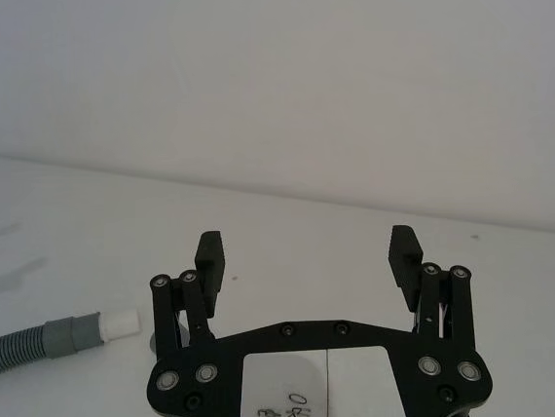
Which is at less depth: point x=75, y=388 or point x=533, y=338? Point x=75, y=388
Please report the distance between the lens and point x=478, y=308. 33.7 cm
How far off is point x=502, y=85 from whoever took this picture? 35.8 cm
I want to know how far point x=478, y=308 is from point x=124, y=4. 45.9 cm
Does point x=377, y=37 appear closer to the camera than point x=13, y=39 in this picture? Yes
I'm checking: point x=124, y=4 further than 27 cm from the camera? Yes
